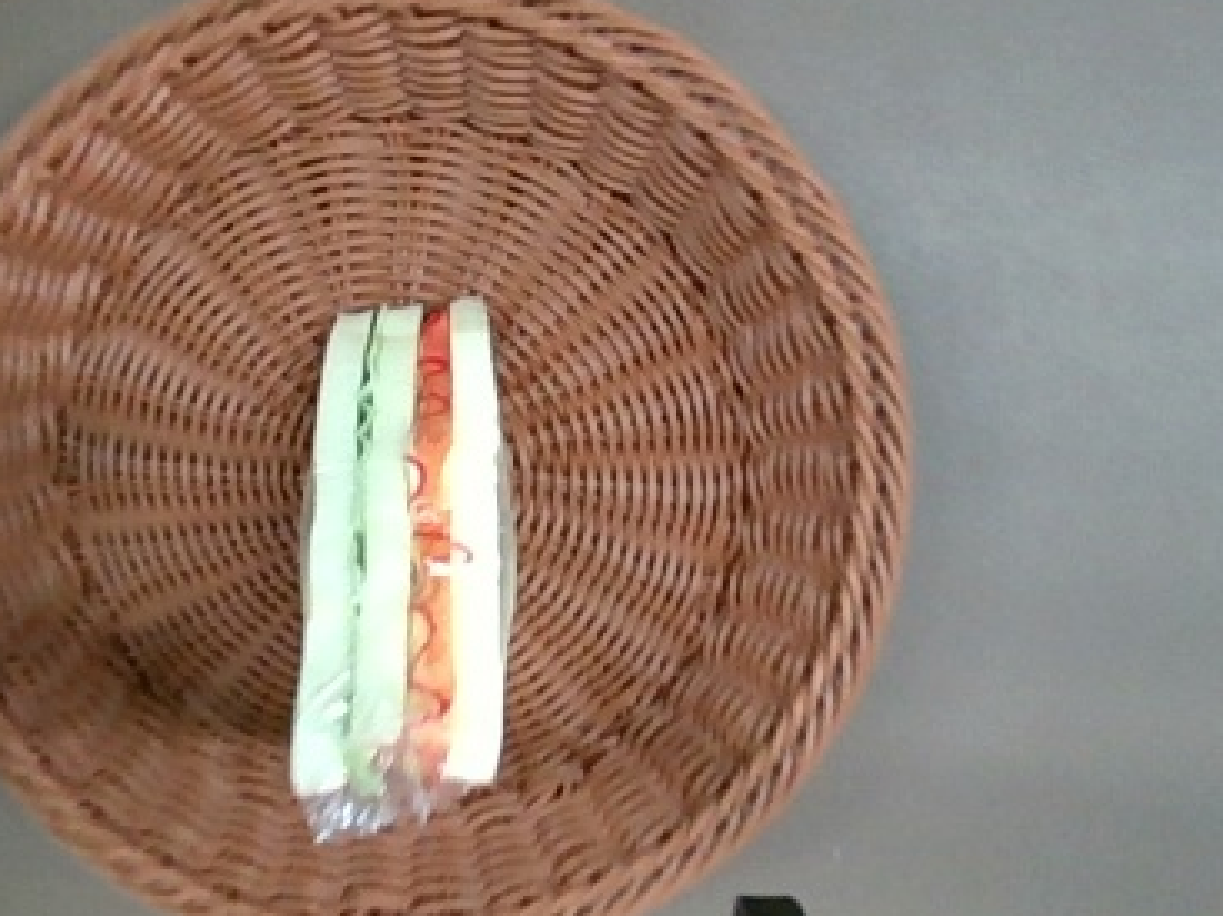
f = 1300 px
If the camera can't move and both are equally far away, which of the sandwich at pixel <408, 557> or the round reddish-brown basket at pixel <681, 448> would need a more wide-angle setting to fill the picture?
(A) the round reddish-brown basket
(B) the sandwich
(A) the round reddish-brown basket
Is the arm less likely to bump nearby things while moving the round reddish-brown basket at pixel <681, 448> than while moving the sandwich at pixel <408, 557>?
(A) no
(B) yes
(A) no
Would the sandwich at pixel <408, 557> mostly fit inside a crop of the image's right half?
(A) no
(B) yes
(A) no
